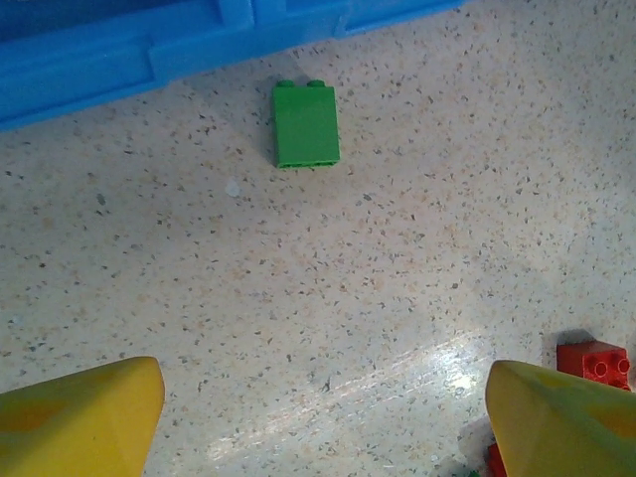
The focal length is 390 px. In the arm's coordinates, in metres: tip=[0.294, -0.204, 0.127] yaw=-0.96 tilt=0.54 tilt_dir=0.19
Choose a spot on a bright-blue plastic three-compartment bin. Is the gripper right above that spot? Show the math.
Bright-blue plastic three-compartment bin: at (74, 55)
Spot straight below the gripper: (273, 305)
Gap right in the image ≈ -0.077 m
Gap up in the image ≈ 0.099 m
Image right, in the arm's axes = (cos(yaw), sin(yaw)) = (cos(-0.96), sin(-0.96)) = (0.574, -0.819)
Image up, in the arm's axes = (-sin(yaw), cos(yaw)) = (0.819, 0.574)
Move = gap right * image right + gap up * image up = -0.077 * (0.574, -0.819) + 0.099 * (0.819, 0.574) = (0.037, 0.120) m
Target = tip + move = (0.294, -0.204) + (0.037, 0.120) = (0.331, -0.084) m
Length of the move = sqrt(0.037^2 + 0.120^2) = 0.126 m
Lined up (within 0.02 m)? 0.126 >= 0.02, so no
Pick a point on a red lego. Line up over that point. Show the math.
Red lego: at (599, 362)
Spot straight below the gripper: (273, 305)
Gap right in the image ≈ 0.185 m
Gap up in the image ≈ -0.034 m
Image right, in the arm's axes = (cos(yaw), sin(yaw)) = (cos(-0.96), sin(-0.96)) = (0.574, -0.819)
Image up, in the arm's axes = (-sin(yaw), cos(yaw)) = (0.819, 0.574)
Move = gap right * image right + gap up * image up = 0.185 * (0.574, -0.819) + (-0.034) * (0.819, 0.574) = (0.078, -0.171) m
Target = tip + move = (0.294, -0.204) + (0.078, -0.171) = (0.372, -0.375) m
Length of the move = sqrt(0.078^2 + (-0.171)^2) = 0.188 m
Lined up before moving (within 0.02 m)? 0.188 >= 0.02, so no
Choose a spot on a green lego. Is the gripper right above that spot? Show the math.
Green lego: at (305, 116)
Spot straight below the gripper: (273, 305)
Gap right in the image ≈ 0.014 m
Gap up in the image ≈ 0.097 m
Image right, in the arm's axes = (cos(yaw), sin(yaw)) = (cos(-0.96), sin(-0.96)) = (0.574, -0.819)
Image up, in the arm's axes = (-sin(yaw), cos(yaw)) = (0.819, 0.574)
Move = gap right * image right + gap up * image up = 0.014 * (0.574, -0.819) + 0.097 * (0.819, 0.574) = (0.087, 0.044) m
Target = tip + move = (0.294, -0.204) + (0.087, 0.044) = (0.381, -0.160) m
Length of the move = sqrt(0.087^2 + 0.044^2) = 0.097 m
Lined up (within 0.02 m)? 0.097 >= 0.02, so no
